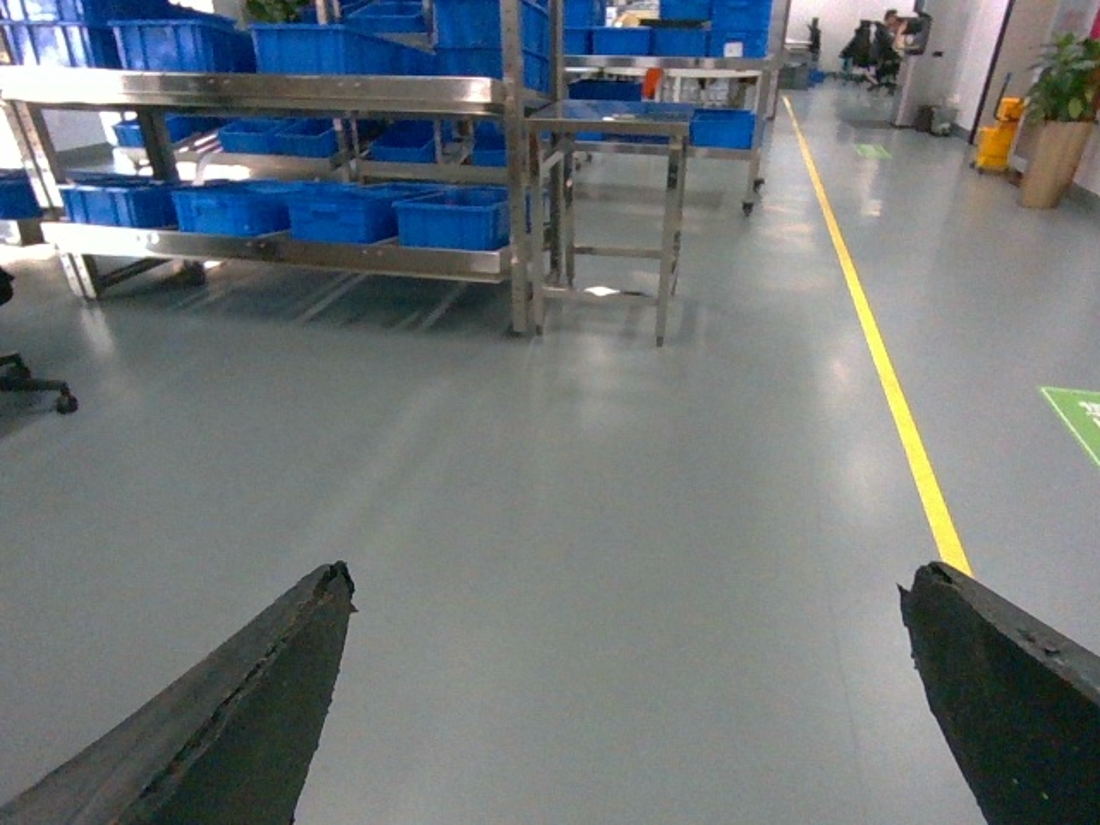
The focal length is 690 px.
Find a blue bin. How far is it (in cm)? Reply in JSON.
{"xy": [456, 219], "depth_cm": 234.4}
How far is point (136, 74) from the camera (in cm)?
231.0
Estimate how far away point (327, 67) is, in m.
2.20
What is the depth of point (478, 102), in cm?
208.7
